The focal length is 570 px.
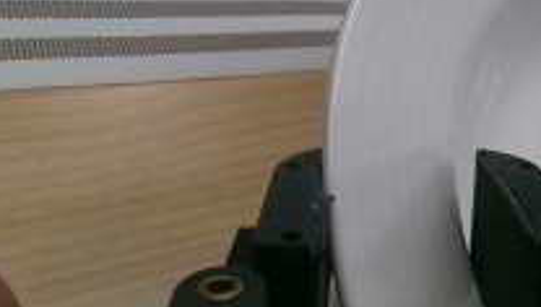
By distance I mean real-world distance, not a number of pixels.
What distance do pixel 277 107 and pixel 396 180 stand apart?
128mm

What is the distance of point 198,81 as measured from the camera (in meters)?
0.218

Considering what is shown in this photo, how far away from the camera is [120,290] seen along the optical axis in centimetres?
15.6

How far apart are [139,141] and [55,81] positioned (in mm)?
36

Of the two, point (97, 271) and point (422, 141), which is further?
point (97, 271)

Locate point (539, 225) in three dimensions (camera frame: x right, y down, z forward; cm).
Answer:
(3.5, 0.9, 7.0)

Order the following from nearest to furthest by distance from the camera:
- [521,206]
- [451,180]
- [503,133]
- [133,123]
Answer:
[521,206] → [451,180] → [503,133] → [133,123]

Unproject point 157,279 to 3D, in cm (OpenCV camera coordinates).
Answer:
(-3.0, 3.5, 16.0)

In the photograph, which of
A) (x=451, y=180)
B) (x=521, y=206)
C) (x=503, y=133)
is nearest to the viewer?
(x=521, y=206)

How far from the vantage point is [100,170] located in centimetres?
18.1

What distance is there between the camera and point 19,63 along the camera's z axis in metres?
0.203

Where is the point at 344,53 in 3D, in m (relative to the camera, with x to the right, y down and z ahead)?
(0.013, -0.017, 0.098)

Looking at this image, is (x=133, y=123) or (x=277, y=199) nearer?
(x=277, y=199)

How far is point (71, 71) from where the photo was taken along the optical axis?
0.675 ft

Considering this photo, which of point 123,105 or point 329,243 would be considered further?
point 123,105

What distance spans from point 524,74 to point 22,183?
144 millimetres

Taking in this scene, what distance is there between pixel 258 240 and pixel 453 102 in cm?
5.1

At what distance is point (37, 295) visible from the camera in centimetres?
15.1

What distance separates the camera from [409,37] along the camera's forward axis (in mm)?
104

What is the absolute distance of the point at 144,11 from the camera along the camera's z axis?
0.778 ft

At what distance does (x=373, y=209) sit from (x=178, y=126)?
12.1cm

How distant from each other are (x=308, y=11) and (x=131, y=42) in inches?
3.38

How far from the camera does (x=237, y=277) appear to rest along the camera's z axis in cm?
7.1
